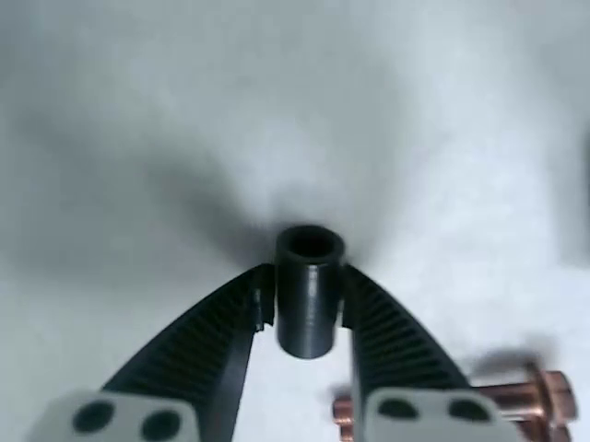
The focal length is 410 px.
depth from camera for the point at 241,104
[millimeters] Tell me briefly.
In camera coordinates, the point at 241,104 has a depth of 100 mm.
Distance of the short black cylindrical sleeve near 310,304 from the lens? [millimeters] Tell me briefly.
Looking through the camera, the short black cylindrical sleeve near 310,304 is about 115 mm away.
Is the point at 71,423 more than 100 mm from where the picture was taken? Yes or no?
no
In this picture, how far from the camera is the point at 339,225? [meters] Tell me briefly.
The point at 339,225 lies at roughly 0.116 m from the camera.
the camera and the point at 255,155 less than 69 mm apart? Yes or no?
no
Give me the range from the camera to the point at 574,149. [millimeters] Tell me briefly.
The depth of the point at 574,149 is 99 mm.
